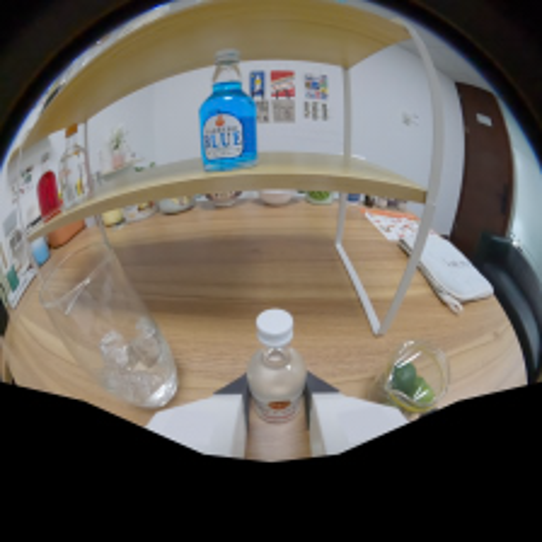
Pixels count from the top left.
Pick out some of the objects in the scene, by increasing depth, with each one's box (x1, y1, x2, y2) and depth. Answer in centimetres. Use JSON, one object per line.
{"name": "clear glass bottle", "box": [198, 48, 256, 172], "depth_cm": 10.1}
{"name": "glass with green limes", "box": [380, 341, 450, 414], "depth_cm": 11.2}
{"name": "glass with green limes", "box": [305, 191, 334, 203], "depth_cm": 54.1}

